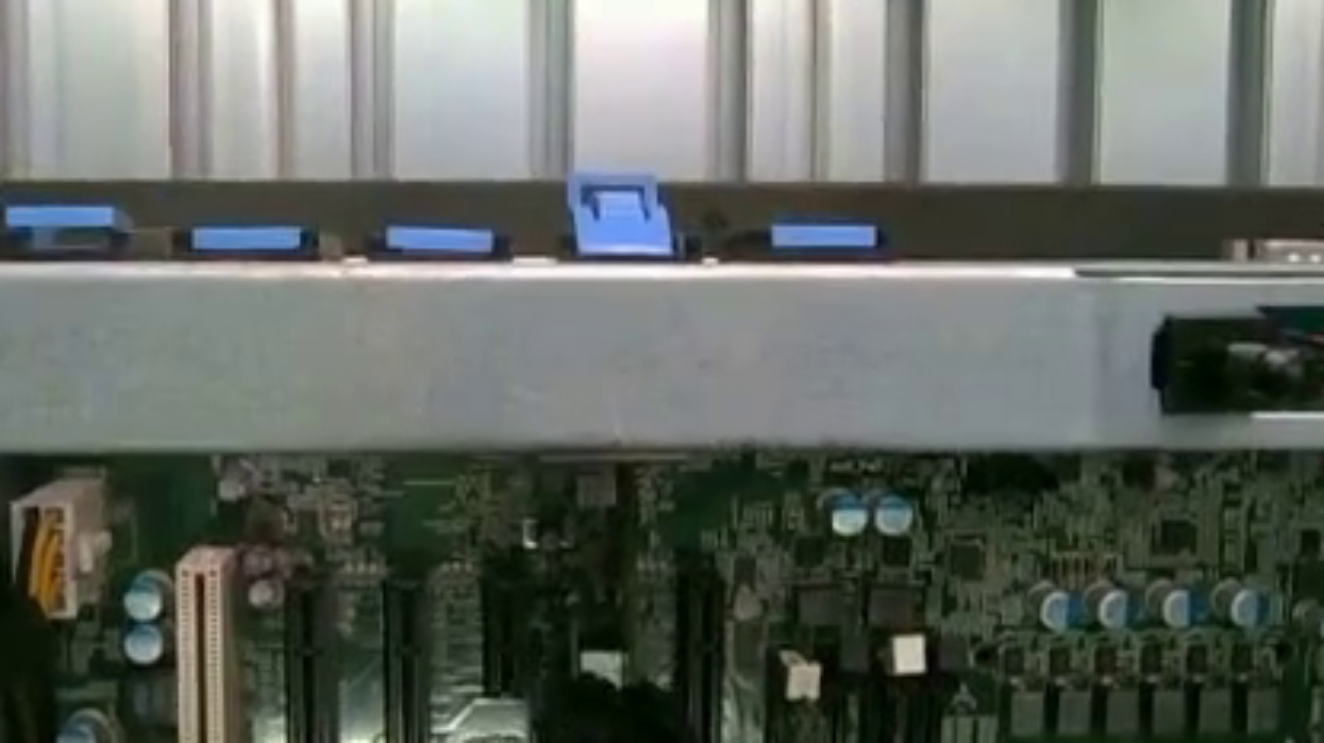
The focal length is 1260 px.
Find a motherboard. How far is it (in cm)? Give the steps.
Location: (1051, 658)
Endpoints: (59, 661), (1322, 705)
Size in pixels = √((1322 − 59)² + (705 − 661)²) = 1264 px
Physical size ≈ 27.2 cm
Depth = focal length × physical size / size in pixels = 1260 × 27.2 / 1264 = 27.1 cm
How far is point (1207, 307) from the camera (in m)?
0.114
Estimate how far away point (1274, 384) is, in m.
0.108
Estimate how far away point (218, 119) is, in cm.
27.2
